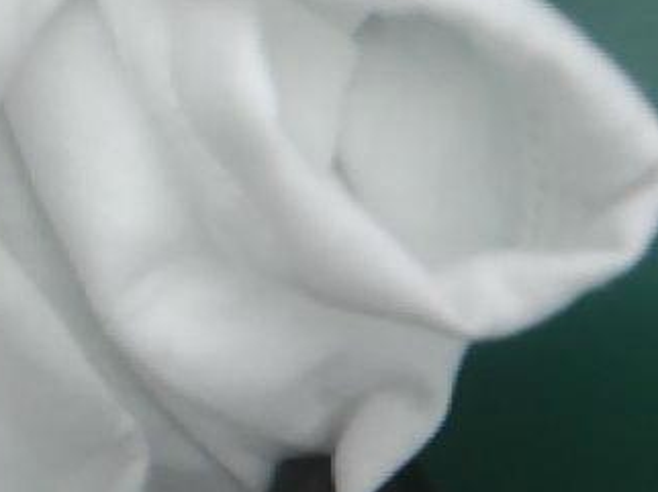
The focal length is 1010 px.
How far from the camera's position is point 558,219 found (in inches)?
4.13

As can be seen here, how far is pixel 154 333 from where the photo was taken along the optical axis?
0.109 metres

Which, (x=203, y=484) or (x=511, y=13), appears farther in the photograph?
(x=203, y=484)

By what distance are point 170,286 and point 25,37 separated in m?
0.030

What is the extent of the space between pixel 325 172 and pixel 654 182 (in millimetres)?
33

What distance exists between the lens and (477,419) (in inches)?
4.45

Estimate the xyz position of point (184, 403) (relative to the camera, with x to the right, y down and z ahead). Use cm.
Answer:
(-1.6, 1.8, 11.3)

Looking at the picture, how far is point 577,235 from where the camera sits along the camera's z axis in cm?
10.4

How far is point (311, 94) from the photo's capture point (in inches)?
4.09

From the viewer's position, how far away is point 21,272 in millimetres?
113

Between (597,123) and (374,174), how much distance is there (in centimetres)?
2.3

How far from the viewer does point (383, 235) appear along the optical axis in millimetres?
105

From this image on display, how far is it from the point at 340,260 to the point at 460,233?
13 millimetres

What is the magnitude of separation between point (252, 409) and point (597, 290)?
0.129 ft

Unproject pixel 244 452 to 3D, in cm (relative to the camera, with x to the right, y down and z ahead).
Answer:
(-1.0, 2.4, 11.5)

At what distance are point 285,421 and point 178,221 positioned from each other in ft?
0.082

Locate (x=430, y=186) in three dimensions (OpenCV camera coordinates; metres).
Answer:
(0.011, -0.006, 0.106)

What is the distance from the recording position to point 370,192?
4.21 inches

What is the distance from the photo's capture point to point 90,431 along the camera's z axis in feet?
0.382
